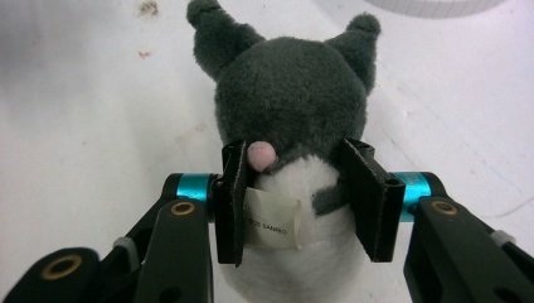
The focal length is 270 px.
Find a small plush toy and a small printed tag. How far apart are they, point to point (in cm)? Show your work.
Small plush toy: pixel (295, 83), depth: about 9.6 cm
Small printed tag: pixel (271, 208), depth: about 8.3 cm
Offset in the image plane: about 4.2 cm
Depth offset = 9.6 - 8.3 = 1.3 cm
Total distance = sqrt(offset in the image plane^2 + depth offset^2) = sqrt(4.2^2 + 1.3^2) = 4.4 cm
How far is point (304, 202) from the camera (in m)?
0.090
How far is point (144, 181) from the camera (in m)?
0.182
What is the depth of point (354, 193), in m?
0.092
